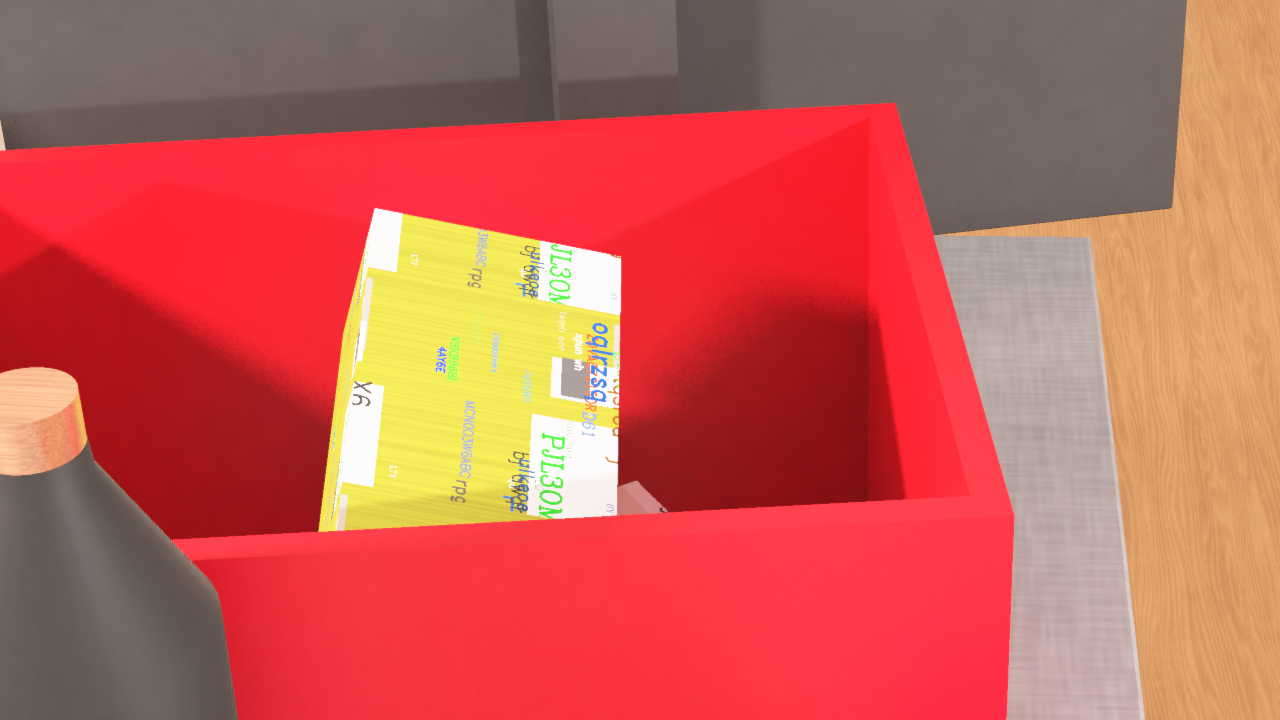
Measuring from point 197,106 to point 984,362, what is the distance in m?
0.41

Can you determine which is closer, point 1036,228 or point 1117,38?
point 1117,38

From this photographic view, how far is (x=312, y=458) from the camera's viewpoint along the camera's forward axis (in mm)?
1111

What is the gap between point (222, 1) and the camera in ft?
3.77

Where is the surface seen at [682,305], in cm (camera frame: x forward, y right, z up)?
(108.0, 1.8, 2.3)

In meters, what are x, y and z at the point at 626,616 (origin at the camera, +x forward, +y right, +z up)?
(0.805, -0.004, -0.080)

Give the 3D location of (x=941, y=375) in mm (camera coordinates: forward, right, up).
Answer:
(864, 101, -5)

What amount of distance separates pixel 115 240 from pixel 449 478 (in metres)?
0.26

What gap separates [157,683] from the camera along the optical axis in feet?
2.33

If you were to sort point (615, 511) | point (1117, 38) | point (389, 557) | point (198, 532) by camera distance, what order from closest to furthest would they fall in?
point (389, 557)
point (615, 511)
point (198, 532)
point (1117, 38)

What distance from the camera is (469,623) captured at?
804 millimetres

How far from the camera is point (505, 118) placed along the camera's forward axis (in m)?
1.20

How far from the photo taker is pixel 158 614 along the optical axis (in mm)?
715

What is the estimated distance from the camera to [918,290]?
91.4 centimetres

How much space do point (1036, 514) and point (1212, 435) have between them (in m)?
1.57

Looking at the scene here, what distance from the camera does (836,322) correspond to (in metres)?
1.09

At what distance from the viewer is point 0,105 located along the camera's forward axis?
1.16 metres

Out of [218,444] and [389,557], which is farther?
[218,444]

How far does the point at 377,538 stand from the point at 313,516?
0.34m

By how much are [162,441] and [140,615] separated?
40.1 centimetres

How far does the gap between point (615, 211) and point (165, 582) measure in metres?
0.38

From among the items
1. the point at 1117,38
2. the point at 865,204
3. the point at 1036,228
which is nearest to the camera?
the point at 865,204

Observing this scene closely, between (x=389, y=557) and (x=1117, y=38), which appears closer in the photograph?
(x=389, y=557)
